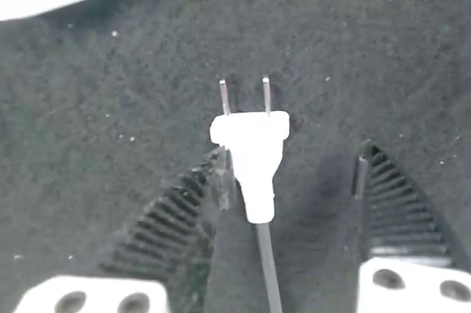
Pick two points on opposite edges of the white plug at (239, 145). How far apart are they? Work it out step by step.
Real size ≈ 2.3 cm
Edge pixels: (213, 141), (282, 154)
Size in pixels = sqrt((282 - 213)^2 + (154 - 141)^2) = 70 px
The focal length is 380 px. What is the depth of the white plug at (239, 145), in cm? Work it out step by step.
Depth = focal length * real size / size in pixels = 380 * 2.3 / 70 = 12.5 cm
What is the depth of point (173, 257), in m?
0.08
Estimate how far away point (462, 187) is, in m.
0.15
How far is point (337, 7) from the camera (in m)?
0.12
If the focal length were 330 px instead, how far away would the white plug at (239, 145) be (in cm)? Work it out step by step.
Depth = focal length * real size / size in pixels = 330 * 2.3 / 70 = 10.8 cm
